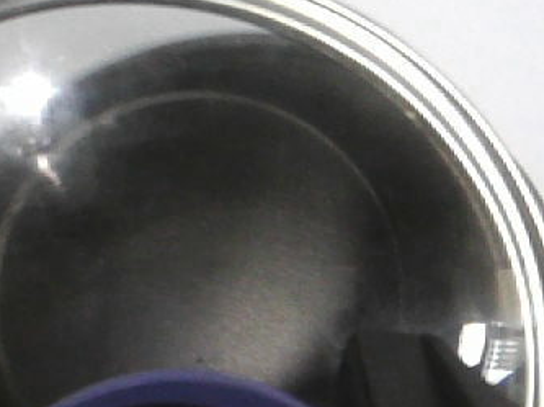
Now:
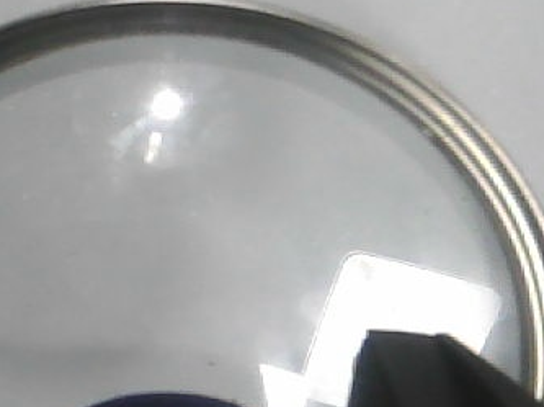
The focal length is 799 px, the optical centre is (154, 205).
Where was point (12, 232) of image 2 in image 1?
out of view
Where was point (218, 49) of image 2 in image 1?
out of view
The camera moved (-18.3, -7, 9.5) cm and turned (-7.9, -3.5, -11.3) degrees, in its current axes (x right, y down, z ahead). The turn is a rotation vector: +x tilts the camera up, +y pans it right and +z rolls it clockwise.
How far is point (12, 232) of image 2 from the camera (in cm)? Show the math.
Same point in image 1: out of view, so can't triangulate
Depth by eye ≈ 17.0 cm
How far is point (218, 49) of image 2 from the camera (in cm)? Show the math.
Same point in image 1: out of view, so can't triangulate
Depth by eye ≈ 15.9 cm
